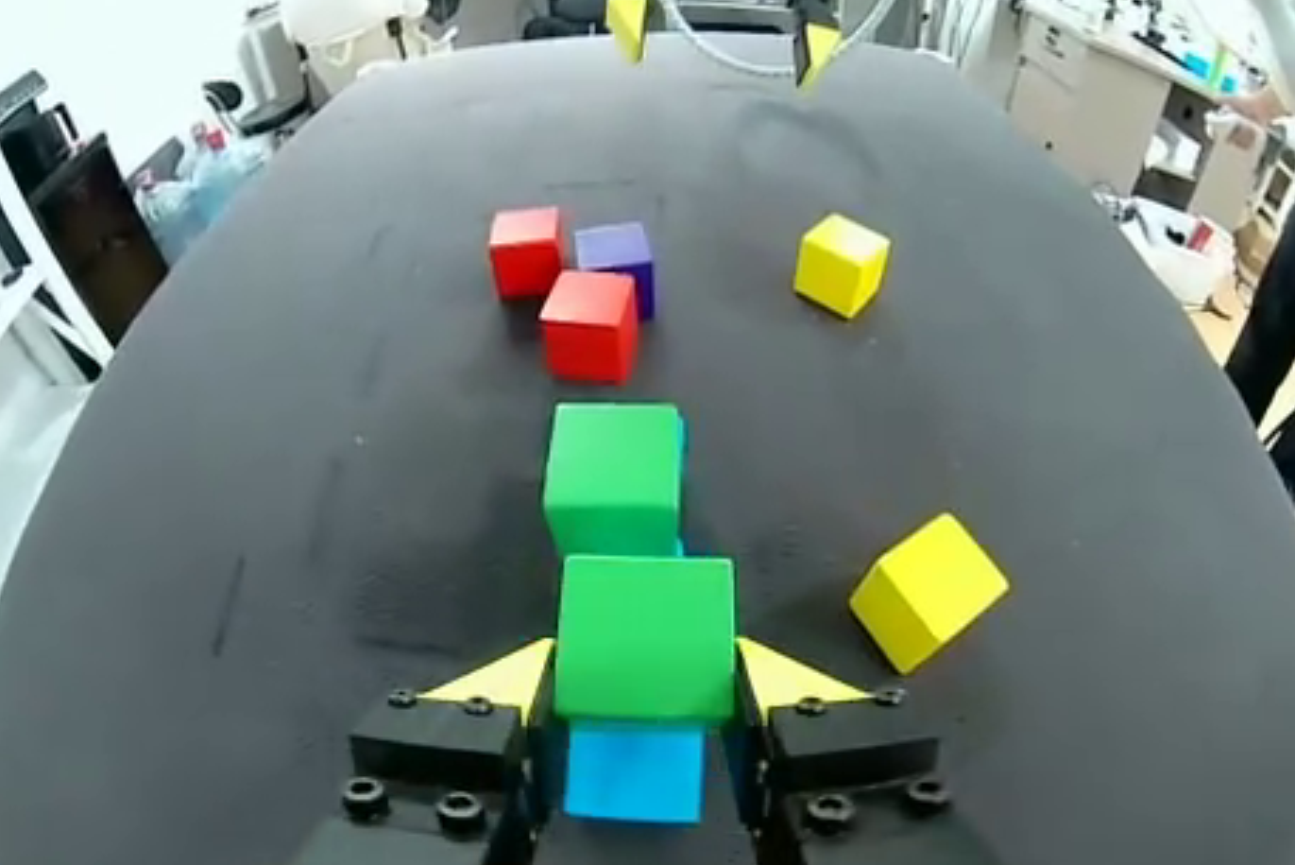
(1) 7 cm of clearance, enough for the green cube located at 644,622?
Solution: yes
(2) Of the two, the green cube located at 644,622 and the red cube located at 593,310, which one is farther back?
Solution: the red cube
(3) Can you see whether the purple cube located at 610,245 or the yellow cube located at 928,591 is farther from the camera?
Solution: the purple cube
